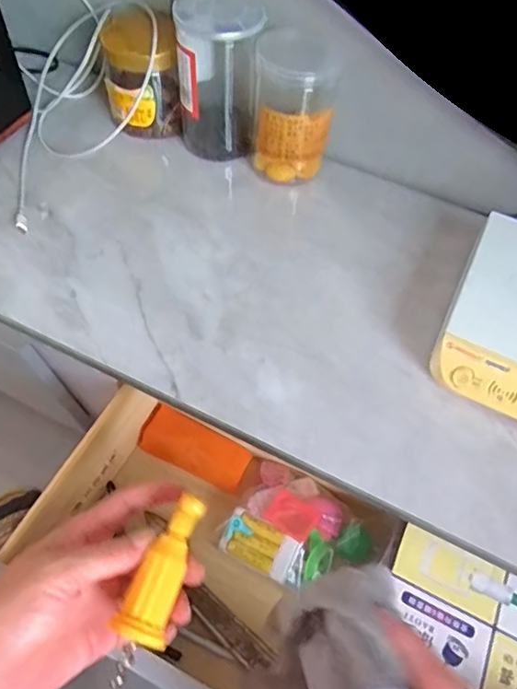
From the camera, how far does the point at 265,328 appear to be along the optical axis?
1.621 feet

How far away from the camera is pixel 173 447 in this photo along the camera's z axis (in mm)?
588

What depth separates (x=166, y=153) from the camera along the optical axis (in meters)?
0.626

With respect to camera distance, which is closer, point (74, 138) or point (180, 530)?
point (180, 530)

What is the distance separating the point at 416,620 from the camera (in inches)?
18.00

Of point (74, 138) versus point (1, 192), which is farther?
point (74, 138)

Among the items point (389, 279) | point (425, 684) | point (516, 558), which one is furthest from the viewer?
point (389, 279)

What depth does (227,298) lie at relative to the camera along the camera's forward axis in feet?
1.675

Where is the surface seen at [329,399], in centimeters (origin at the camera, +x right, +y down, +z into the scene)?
(6.2, 4.7, 46.2)

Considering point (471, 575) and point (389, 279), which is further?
point (389, 279)

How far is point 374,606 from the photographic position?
0.288 m

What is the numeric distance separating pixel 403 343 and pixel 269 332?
0.405ft

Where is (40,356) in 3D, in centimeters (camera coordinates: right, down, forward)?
(-25.1, 1.4, 61.8)

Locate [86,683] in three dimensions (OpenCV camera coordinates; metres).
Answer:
(-0.227, 0.449, 0.709)

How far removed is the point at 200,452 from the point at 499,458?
1.001 ft

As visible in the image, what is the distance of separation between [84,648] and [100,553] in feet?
0.213

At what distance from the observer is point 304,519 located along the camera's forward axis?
20.94 inches

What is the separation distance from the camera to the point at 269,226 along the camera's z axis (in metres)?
0.580

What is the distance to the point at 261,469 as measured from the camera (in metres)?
0.583

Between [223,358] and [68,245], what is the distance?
0.657ft

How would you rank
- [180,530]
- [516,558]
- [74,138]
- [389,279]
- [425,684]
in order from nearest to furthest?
[425,684]
[180,530]
[516,558]
[389,279]
[74,138]

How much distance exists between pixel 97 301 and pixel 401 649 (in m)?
0.374

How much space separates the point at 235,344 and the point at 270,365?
0.037 meters
